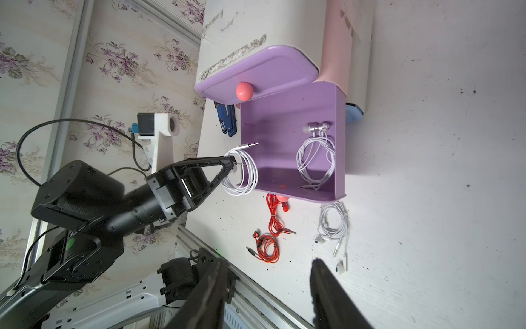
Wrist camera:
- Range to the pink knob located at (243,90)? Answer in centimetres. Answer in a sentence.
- The photo places the pink knob located at (243,90) at a depth of 24.1 cm.
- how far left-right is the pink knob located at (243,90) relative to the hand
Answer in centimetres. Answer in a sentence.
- Measured left/right from the fingertips, the pink knob located at (243,90) sits 2.8 cm to the left.
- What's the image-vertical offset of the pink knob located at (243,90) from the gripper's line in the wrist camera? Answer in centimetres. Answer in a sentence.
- In the gripper's frame, the pink knob located at (243,90)'s up/down displacement from the approach line is 5.9 cm up.
